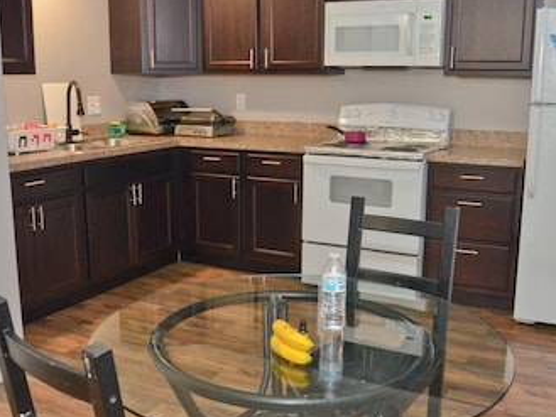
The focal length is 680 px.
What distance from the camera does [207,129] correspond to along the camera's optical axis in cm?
477

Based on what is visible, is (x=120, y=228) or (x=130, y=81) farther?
(x=130, y=81)

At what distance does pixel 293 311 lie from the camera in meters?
2.18

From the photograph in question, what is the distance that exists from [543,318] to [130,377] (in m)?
2.68

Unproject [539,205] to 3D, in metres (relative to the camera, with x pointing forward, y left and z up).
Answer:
(3.57, -1.37, 0.02)

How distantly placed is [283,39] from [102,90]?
1333 millimetres

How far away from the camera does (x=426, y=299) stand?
2258 millimetres

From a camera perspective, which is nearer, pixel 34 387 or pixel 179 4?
pixel 34 387

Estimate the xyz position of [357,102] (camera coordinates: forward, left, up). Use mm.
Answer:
(4678, -545, 732)

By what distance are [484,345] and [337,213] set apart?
2.25m

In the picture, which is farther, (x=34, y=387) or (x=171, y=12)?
(x=171, y=12)

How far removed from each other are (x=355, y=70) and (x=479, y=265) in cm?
160

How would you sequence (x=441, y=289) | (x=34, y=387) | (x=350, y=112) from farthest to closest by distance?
1. (x=350, y=112)
2. (x=34, y=387)
3. (x=441, y=289)

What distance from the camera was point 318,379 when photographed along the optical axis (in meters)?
1.65

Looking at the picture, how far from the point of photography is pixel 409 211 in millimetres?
3912

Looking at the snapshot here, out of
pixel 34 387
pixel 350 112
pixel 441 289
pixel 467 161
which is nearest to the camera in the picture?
pixel 441 289

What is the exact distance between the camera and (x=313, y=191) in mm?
4175

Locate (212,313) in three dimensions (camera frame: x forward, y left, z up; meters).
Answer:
(2.16, 0.21, -0.34)

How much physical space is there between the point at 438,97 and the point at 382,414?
3253mm

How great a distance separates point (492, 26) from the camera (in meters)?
3.95

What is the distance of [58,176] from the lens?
3655 mm

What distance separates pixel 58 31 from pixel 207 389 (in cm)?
342

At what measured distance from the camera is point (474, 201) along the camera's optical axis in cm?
385
